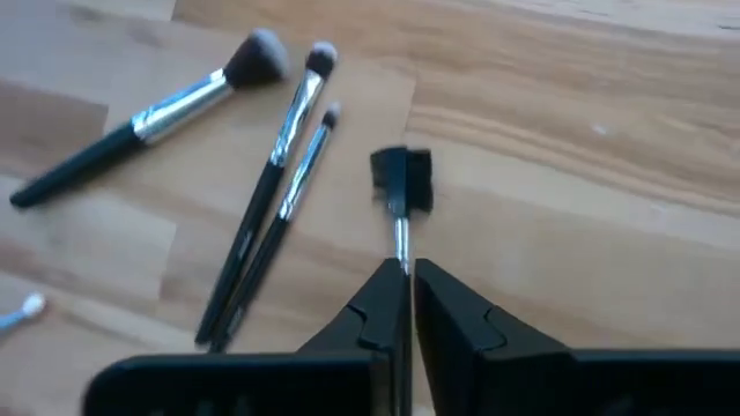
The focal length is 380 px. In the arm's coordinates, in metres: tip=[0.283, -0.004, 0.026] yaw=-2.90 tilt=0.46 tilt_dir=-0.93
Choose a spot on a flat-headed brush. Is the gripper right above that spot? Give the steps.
Flat-headed brush: at (402, 198)
Spot straight below the gripper: (423, 261)
Error right in the image ≈ -0.008 m
Error up in the image ≈ 0.025 m
Image right, in the arm's axes = (cos(yaw), sin(yaw)) = (cos(-2.90), sin(-2.90)) = (-0.971, -0.239)
Image up, in the arm's axes = (-sin(yaw), cos(yaw)) = (0.239, -0.971)
Move = error right × image right + error up × image up = -0.008 × (-0.971, -0.239) + 0.025 × (0.239, -0.971) = (0.014, -0.022) m
Target = tip + move = (0.283, -0.004) + (0.014, -0.022) = (0.297, -0.026) m
Length of the move = √(0.014² + (-0.022)²) = 0.026 m
Lined up (within 0.02 m)? 0.026 ≥ 0.02, so no
